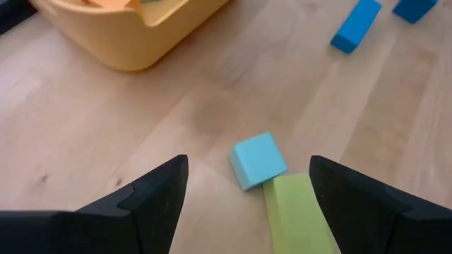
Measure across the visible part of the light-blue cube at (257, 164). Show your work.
Actual size ≈ 3.0 cm
Edge pixels: (247, 139), (265, 180)
Size in the image = √((265 - 247)² + (180 - 139)²) = 45 px
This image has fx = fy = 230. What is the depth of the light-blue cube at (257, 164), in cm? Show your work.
Distance = focal length · actual size / size in the image = 230 · 3.0 / 45 = 15.3 cm
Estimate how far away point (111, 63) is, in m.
0.182
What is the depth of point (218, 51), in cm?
22.0
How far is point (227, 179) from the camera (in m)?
0.177
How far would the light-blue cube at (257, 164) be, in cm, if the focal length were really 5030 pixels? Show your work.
Distance = focal length · actual size / size in the image = 5030 · 3.0 / 45 = 335.3 cm
